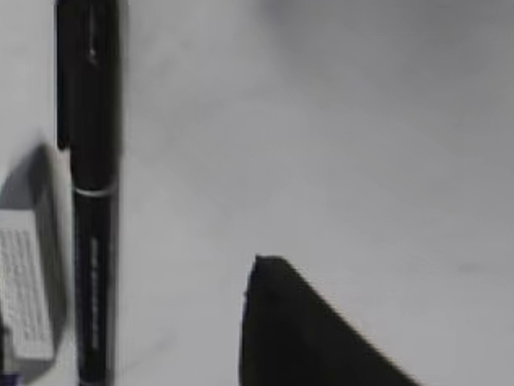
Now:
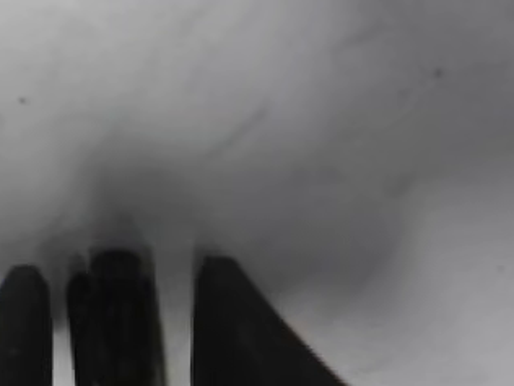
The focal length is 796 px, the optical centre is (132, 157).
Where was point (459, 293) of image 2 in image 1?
[333, 26]
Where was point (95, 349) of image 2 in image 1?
[73, 41]
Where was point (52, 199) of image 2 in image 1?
out of view
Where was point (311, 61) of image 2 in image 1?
out of view
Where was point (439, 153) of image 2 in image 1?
out of view
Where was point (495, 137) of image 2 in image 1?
out of view
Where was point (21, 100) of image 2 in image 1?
out of view
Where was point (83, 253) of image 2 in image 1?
out of view
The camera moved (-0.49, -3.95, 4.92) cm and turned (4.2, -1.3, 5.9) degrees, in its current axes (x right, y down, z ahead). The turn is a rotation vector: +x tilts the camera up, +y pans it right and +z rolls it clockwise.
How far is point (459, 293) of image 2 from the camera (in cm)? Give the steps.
Same point in image 1: (333, 26)
Lens distortion: small
With the camera's turn undone = (333, 26) rotated by (-4.2, 1.3, -5.9) degrees = (339, 64)
Disparity in y = 64 - 293 = -229 px
Pixels from centre = 64 - 157 = -93 px
Depth = (focal length × move down - pixels from centre × move ahead) / disparity = (796 × (-3.95) - (-93) × 4.92) / (-229) = (-3144.2 - (-457.56)) / (-229) = -2686.64 / (-229) = 11.7 cm
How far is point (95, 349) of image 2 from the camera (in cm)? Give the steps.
Same point in image 1: (73, 41)
Lens distortion: small
With the camera's turn undone = (73, 41) rotated by (-4.2, 1.3, -5.9) degrees = (83, 106)
Disparity in y = 106 - 349 = -243 px
Pixels from centre = 106 - 157 = -51 px
Depth = (focal length × move down - pixels from centre × move ahead) / disparity = (796 × (-3.95) - (-51) × 4.92) / (-243) = (-3144.2 - (-250.92)) / (-243) = -2893.28 / (-243) = 11.9 cm
